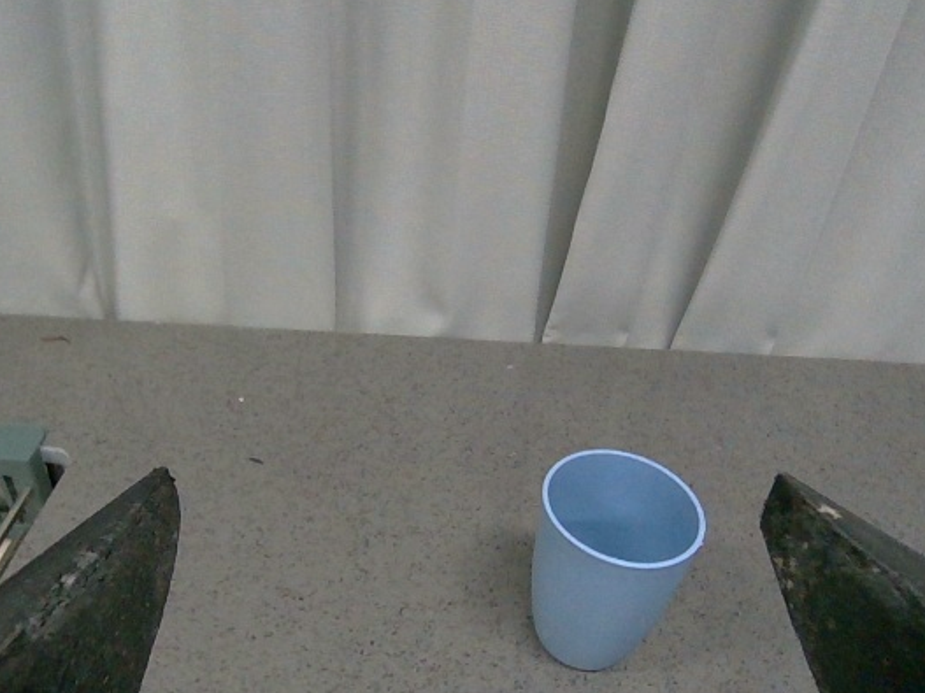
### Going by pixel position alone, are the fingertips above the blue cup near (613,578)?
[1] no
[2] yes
2

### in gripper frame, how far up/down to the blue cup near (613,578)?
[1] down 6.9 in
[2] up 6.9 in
1

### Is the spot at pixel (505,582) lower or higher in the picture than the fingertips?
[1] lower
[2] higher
1

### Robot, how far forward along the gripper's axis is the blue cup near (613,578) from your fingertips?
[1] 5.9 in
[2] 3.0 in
1

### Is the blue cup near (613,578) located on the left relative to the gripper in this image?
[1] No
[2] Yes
1

